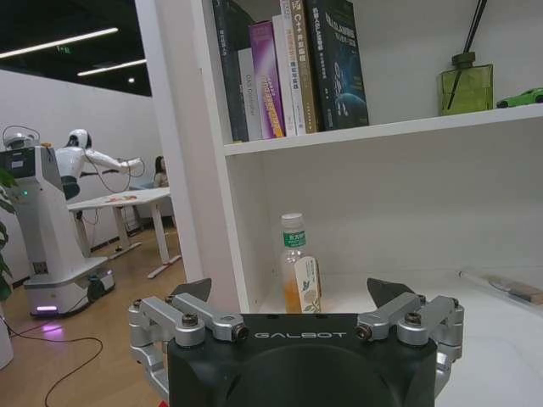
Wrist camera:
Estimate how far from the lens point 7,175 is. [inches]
It's roughly 81.7 in from the lens.
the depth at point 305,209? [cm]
The camera is 78.7 cm from point 305,209.
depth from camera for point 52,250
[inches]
About 97.2 in.
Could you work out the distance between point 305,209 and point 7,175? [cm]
218.1 cm
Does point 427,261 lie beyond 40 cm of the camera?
yes
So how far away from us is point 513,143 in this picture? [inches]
The camera is 27.1 in from point 513,143.
